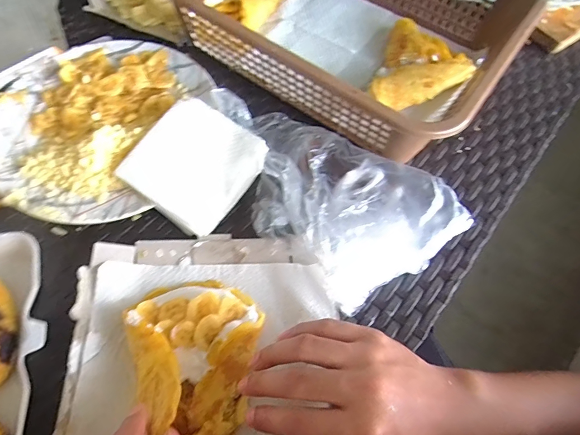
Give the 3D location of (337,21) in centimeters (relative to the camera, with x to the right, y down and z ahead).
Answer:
(5.9, -24.2, 46.4)

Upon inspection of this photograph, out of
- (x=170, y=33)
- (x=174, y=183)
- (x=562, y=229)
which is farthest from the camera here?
(x=562, y=229)

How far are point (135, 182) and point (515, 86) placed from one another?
0.44m

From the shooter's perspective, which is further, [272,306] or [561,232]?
[561,232]

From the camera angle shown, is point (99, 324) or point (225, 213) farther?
point (225, 213)

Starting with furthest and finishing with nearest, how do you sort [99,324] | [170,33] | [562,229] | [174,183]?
[562,229] > [170,33] > [174,183] > [99,324]

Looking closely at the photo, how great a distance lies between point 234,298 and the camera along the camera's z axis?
0.31 metres

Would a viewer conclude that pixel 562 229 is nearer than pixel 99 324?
No

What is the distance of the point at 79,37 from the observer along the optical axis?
448 mm

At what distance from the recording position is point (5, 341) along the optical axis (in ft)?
0.93

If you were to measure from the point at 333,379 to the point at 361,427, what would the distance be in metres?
0.03

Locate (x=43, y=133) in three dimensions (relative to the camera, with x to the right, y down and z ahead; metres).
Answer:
(-0.247, -0.084, 0.376)

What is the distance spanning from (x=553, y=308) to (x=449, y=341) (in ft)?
0.96

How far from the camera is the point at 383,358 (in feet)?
0.79

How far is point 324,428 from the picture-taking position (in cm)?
21.8

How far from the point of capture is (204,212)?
0.34 metres

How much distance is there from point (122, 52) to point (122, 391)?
13.68 inches

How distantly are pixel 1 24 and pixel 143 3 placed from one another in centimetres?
17.4

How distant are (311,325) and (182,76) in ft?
0.99

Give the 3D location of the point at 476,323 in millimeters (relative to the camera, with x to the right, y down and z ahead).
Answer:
(502, 286, 1014)

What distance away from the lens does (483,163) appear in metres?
0.39

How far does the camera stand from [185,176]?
345 millimetres

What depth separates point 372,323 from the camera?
1.051 feet
